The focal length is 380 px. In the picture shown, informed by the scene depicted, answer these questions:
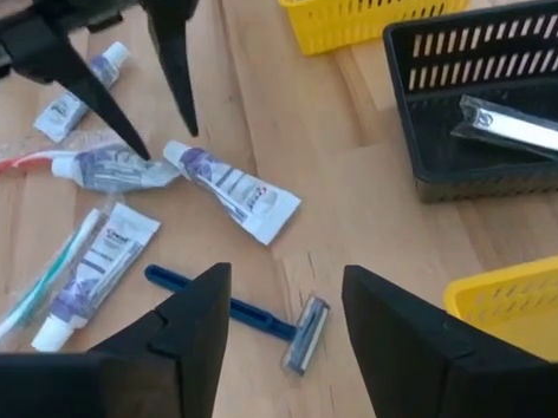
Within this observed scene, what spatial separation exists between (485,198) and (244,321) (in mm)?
161

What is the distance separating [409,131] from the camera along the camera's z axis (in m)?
0.206

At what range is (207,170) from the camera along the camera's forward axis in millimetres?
248

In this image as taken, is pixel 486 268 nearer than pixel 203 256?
Yes

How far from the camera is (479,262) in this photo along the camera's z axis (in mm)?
221

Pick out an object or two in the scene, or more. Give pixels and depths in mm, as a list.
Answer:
- blue razor [238, 314]: 218 mm

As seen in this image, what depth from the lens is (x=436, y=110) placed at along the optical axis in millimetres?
267

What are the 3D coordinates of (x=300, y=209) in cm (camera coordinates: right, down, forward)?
(1.4, 0.0, 25.1)

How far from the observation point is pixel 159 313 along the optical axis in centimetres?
7.2

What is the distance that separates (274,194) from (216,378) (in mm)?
163

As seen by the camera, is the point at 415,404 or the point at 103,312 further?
the point at 103,312

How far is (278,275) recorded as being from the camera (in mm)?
233

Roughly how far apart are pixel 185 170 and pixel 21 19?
11.9 centimetres

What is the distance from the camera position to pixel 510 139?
23.6 cm

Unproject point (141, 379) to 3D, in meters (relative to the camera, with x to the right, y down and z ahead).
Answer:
(-0.017, 0.021, 0.046)

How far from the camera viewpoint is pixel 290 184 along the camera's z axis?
0.855ft

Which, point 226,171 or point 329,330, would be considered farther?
point 226,171

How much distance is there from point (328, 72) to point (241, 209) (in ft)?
0.450
